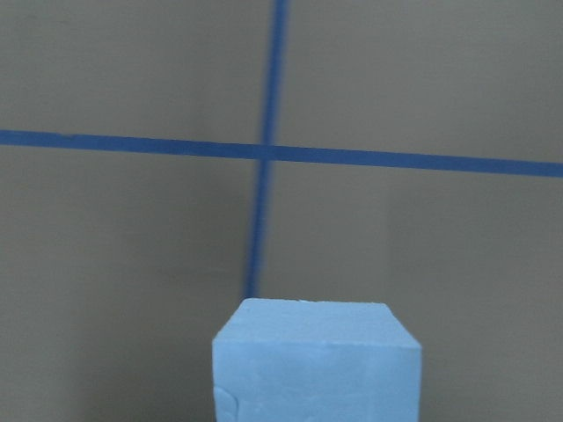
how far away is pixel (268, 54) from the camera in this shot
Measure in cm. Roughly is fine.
Approx. 28 centimeters.
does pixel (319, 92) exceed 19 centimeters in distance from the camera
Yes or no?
Yes.
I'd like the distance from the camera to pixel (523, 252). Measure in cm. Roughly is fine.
Approx. 29 centimeters.
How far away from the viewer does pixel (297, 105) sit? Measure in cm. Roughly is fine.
Approx. 28 centimeters.
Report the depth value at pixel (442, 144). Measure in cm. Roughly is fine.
Approx. 28 centimeters.
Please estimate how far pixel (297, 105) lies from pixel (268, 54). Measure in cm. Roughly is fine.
Approx. 4 centimeters.
